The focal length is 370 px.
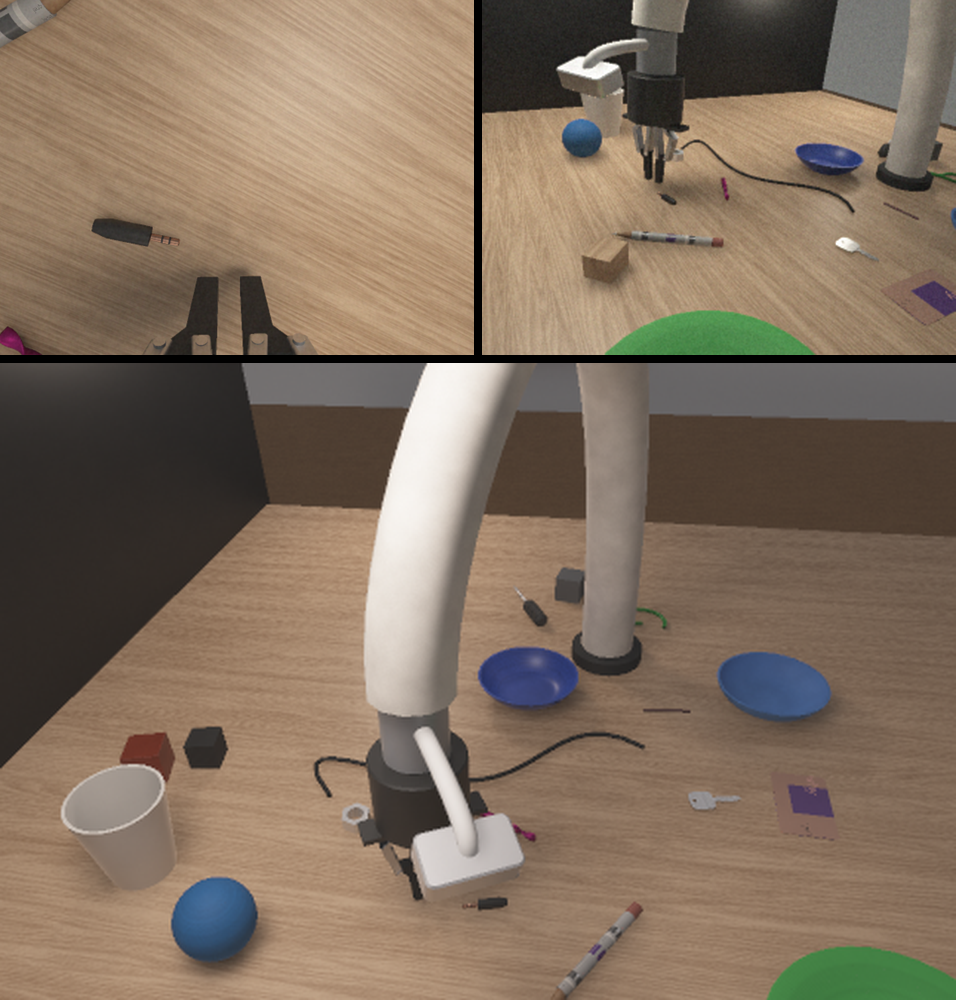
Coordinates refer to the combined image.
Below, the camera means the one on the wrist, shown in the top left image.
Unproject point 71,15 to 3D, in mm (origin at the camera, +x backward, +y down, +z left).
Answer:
(-150, -65, 67)

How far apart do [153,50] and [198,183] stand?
6.2cm

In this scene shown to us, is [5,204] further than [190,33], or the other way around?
[5,204]

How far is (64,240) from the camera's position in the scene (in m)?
0.181

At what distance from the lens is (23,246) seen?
181 mm

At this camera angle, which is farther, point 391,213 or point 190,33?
point 391,213

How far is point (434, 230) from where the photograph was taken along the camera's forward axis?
0.612 feet

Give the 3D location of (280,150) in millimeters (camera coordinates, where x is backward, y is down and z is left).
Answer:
(-171, -13, -20)

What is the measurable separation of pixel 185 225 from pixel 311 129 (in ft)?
0.247

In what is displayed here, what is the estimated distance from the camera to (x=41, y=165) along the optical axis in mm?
169

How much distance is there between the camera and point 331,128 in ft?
0.552

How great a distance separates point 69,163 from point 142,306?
0.268 ft

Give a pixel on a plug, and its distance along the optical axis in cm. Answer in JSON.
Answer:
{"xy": [129, 231], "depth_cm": 17.1}

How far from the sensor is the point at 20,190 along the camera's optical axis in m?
0.172

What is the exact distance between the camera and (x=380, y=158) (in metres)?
0.174

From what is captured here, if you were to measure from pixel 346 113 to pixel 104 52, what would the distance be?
0.107m

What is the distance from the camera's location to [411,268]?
0.193 m
